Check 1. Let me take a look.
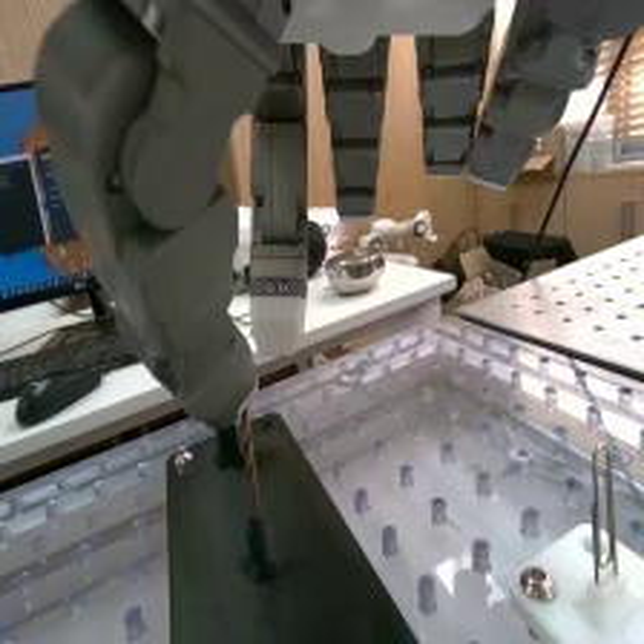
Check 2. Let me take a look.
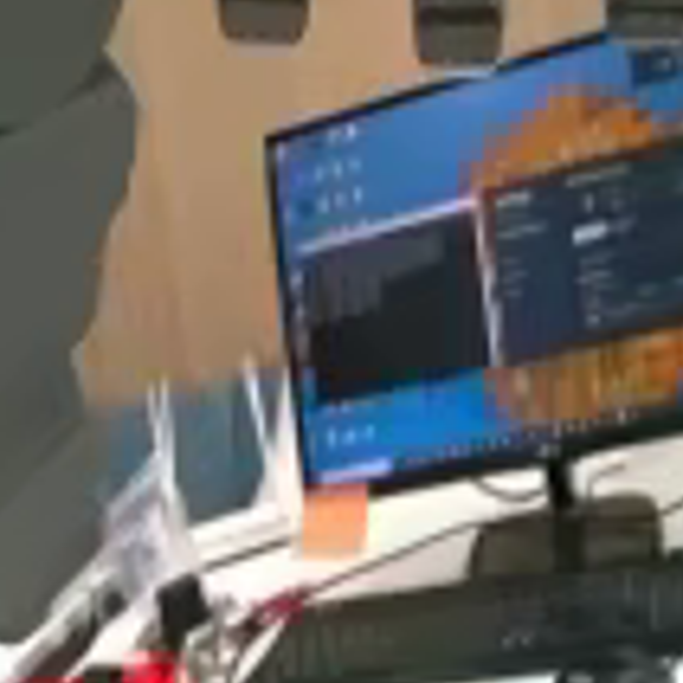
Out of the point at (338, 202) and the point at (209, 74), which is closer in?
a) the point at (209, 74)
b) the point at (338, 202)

b

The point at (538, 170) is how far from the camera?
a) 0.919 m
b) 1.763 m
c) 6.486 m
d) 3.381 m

a

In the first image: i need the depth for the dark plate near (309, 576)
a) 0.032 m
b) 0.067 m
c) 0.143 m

c

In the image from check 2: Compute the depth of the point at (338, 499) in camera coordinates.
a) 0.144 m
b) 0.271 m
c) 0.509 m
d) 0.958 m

d

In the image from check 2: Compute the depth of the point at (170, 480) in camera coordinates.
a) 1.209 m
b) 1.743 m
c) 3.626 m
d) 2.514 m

a

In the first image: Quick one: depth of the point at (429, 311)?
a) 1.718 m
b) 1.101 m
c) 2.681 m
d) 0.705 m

d

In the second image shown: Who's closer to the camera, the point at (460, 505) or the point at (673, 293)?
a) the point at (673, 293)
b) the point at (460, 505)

a

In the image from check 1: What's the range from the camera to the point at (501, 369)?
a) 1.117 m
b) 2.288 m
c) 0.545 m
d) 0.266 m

d

